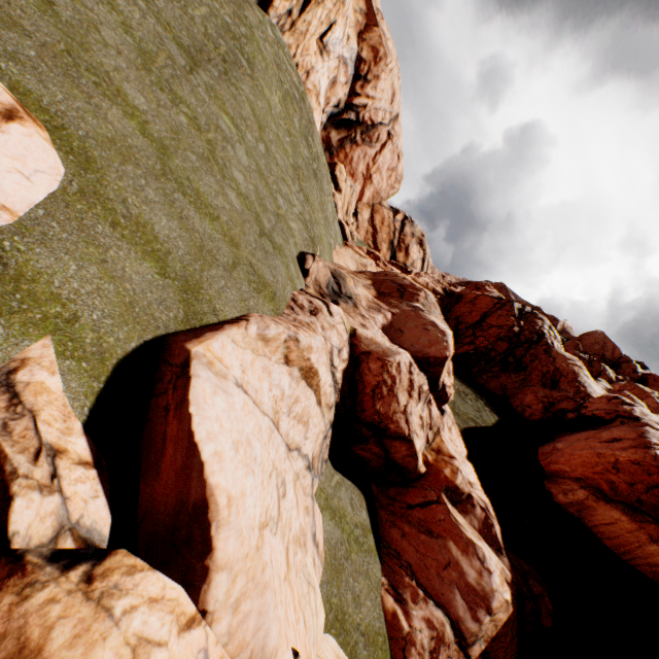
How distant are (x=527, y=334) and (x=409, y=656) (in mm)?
34355

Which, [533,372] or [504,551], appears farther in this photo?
[533,372]

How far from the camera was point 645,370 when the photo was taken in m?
60.9

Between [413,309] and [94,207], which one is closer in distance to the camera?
[94,207]

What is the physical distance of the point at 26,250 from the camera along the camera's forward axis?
508 cm

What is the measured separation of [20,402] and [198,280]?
4.87 metres

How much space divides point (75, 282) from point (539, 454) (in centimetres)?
2979

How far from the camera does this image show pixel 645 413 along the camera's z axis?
2514cm

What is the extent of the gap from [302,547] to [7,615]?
7338mm

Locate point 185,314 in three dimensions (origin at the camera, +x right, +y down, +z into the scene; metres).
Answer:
(-3.33, -0.35, 7.65)

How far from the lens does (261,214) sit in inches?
534

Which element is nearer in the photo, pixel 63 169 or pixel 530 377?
pixel 63 169

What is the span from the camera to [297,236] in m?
17.2

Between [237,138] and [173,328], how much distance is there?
10800mm

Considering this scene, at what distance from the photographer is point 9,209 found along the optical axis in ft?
16.9

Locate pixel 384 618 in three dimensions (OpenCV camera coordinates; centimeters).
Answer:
(178, 935, 1067)

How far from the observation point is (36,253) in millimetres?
5191

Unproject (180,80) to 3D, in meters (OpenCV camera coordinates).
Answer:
(-5.43, -9.07, 12.02)

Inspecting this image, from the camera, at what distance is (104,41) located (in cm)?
926

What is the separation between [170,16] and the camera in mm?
13250

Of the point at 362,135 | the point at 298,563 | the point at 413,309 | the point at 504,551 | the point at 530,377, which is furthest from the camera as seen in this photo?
the point at 362,135

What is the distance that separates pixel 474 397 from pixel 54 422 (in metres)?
30.2

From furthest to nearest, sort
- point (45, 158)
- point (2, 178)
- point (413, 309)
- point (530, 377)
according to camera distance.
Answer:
point (530, 377) > point (413, 309) > point (45, 158) > point (2, 178)
